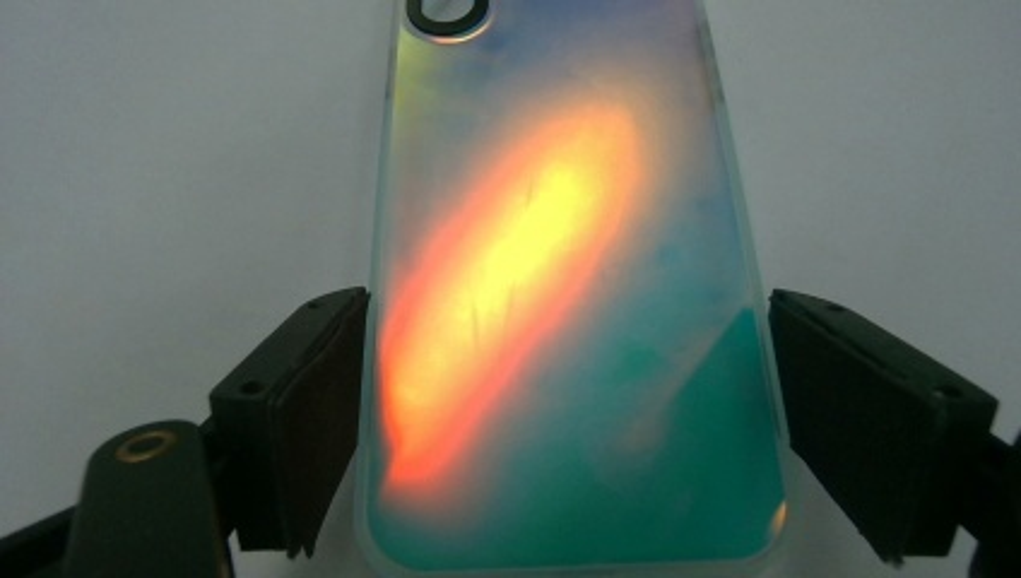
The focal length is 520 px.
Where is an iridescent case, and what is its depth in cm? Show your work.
Location: (569, 422)
Edges: (372, 287), (757, 287)
Span in the image = 757 - 372 = 385 px
Physical span ~ 6.7 cm
Depth = focal length * physical span / span in the image = 520 * 6.7 / 385 = 9.0 cm
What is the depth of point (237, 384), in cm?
6.4
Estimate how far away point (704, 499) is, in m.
0.079
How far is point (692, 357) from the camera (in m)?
0.086
